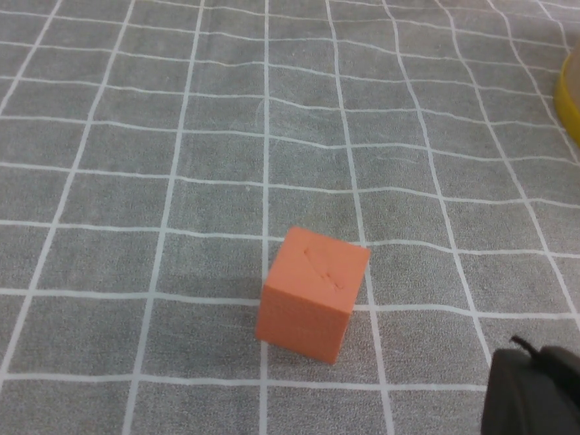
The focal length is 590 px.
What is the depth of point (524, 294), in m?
0.284
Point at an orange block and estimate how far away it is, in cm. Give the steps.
Location: (317, 271)
Opposite edges: (291, 350), (327, 237)
Size in the image = √((327 - 291)² + (350 - 237)²) = 119 px
Actual size ≈ 4.8 cm
Distance from the camera = focal length · actual size / size in the image = 590 · 4.8 / 119 = 23.8 cm
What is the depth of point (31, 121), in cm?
32.2
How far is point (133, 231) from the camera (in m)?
0.277
